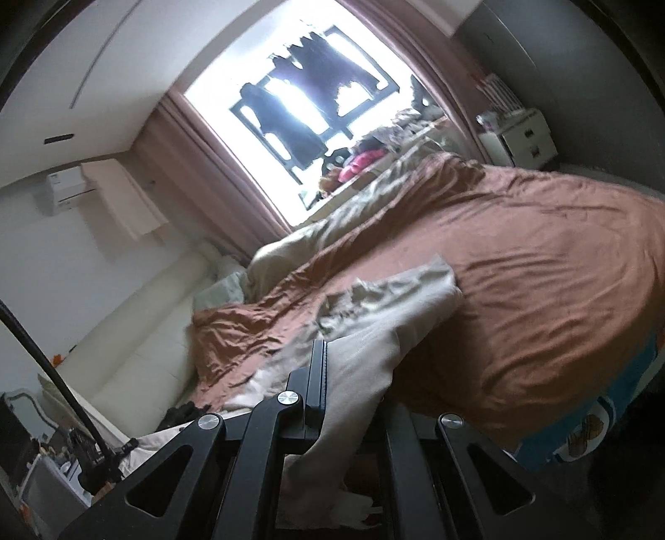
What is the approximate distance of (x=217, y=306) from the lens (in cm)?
153.6

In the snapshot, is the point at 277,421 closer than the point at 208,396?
Yes

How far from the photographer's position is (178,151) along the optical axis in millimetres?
1615

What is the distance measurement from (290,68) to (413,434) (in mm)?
2536

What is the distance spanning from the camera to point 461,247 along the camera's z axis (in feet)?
1.893

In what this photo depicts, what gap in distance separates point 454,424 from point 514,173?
2.823 feet

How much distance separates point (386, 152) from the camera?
5.918 ft

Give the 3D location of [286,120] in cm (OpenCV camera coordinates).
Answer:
(-40.0, -133.9, 207.0)

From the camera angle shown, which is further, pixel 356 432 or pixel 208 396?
pixel 208 396

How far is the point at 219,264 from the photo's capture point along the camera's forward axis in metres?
1.967

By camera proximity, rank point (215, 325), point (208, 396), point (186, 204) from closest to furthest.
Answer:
point (208, 396) < point (215, 325) < point (186, 204)

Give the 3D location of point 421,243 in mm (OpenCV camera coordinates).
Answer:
(265, -82, 764)

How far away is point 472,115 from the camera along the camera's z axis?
1.365 meters

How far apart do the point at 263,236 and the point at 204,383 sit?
1193 millimetres

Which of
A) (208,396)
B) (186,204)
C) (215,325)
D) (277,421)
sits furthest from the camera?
(186,204)

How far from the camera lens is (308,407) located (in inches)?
3.14

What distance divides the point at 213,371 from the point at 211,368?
0.092 ft

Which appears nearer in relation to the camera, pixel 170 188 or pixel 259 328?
pixel 259 328

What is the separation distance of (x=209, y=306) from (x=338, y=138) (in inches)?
77.63

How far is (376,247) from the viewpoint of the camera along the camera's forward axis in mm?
1042

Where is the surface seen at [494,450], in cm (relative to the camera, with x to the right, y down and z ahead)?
(4.6, 4.9, 5.0)

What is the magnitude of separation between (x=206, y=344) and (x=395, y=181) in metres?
1.303

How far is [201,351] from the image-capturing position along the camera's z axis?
1.292 m
